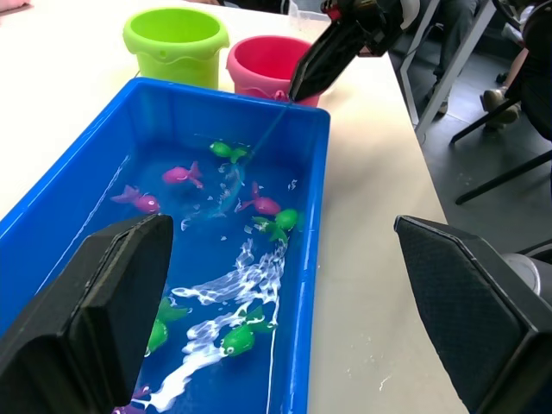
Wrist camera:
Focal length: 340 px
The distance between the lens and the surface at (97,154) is 0.256 m.
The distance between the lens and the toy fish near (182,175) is 0.302 m.
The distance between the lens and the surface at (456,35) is 1.458 m.
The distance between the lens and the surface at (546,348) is 0.053 m.
